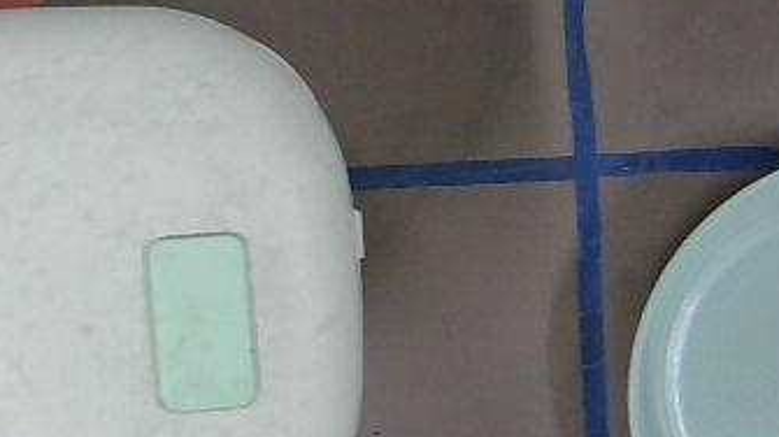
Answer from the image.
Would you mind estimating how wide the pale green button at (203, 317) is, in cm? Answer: about 2.6 centimeters
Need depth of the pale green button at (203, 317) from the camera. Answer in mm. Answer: about 273 millimeters
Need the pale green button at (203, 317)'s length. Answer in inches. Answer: about 1.8 inches
